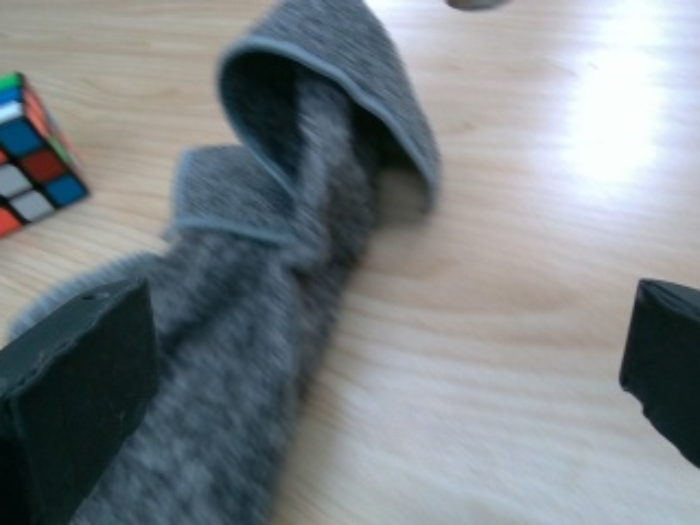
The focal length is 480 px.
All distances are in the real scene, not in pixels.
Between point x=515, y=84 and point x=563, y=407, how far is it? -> 19.8 cm
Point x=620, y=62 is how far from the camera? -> 27.8 cm
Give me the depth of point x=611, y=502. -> 14.0 cm
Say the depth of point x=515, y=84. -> 28.1 cm
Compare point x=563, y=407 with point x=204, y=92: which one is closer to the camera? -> point x=563, y=407
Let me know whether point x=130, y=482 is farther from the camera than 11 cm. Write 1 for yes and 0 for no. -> 1
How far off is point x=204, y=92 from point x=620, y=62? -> 26.4 cm
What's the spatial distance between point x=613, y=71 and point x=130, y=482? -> 31.3 cm
